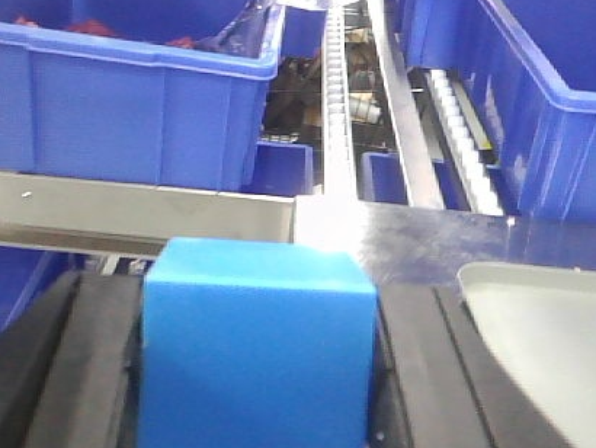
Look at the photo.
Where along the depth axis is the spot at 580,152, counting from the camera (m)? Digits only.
0.707

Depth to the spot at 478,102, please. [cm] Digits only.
95.1

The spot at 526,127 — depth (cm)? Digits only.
75.7

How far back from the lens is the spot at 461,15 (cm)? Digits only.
104.6

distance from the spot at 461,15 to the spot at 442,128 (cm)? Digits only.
21.3

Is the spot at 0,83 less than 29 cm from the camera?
No

